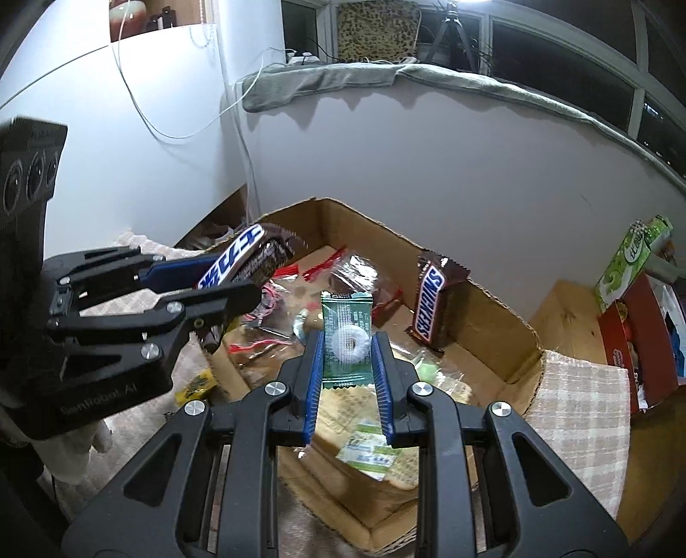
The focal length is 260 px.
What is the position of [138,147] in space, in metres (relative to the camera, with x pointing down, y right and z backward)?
(-0.258, -0.424, -0.377)

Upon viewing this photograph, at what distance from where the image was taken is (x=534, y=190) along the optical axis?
17.66 inches

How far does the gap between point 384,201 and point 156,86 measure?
2.012 ft

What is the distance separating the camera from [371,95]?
462 mm

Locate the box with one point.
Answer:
(492, 295)

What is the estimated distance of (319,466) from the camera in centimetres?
14.2

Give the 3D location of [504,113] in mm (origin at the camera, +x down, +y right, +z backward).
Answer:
(-310, 314, -378)

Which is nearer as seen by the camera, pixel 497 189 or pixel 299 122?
pixel 497 189

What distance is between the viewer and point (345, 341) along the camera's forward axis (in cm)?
12.1

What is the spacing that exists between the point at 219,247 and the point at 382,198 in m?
0.475

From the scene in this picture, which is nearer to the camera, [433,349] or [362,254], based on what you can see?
[433,349]

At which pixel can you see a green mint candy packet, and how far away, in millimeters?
(346,338), 121 millimeters

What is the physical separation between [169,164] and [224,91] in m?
0.254

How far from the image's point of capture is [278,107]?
0.547m

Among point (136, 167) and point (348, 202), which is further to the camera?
point (348, 202)

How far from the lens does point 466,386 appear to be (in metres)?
0.147

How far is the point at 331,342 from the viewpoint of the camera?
121 millimetres

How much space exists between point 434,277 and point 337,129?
0.496 metres

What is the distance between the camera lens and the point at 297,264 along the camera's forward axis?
28.4cm
